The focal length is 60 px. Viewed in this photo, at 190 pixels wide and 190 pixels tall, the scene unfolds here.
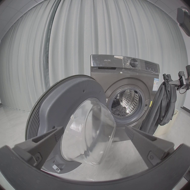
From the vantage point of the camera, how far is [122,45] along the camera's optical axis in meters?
0.711

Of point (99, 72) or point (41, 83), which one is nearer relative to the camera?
point (99, 72)

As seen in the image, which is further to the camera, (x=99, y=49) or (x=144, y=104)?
(x=99, y=49)

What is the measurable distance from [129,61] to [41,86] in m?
1.220

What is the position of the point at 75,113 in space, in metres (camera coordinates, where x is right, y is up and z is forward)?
(-0.054, -0.053, 0.172)

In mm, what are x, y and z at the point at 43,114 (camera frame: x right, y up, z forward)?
(-102, -40, 103)

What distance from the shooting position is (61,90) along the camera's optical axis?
135 mm

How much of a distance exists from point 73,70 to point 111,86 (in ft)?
2.052

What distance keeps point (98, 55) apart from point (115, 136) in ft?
2.439

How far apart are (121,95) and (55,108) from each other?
2.438ft

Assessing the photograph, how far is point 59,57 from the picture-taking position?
0.744 meters

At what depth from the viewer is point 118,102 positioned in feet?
2.562

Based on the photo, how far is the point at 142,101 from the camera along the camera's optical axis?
47.1cm

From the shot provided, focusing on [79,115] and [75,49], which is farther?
[75,49]

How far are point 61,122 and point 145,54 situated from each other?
1.230 m

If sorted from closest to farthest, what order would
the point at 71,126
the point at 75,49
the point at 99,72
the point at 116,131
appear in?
the point at 71,126 < the point at 99,72 < the point at 116,131 < the point at 75,49

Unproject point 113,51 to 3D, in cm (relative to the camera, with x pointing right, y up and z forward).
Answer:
(28.2, 64.6, 81.4)

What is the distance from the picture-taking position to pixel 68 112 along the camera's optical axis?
0.152 metres

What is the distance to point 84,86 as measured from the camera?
198 millimetres

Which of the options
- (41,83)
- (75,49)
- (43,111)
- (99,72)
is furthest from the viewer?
(41,83)

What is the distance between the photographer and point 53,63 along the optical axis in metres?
0.753

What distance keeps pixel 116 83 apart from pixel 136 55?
0.689m

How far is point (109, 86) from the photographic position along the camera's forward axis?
43.8 centimetres
